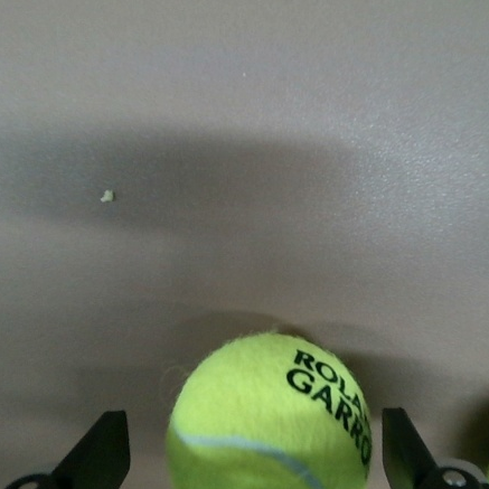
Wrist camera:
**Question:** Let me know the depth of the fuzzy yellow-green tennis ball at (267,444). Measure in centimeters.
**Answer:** 11.4 cm

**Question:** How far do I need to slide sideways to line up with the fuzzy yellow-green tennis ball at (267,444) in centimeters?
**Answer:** right by 0.6 cm

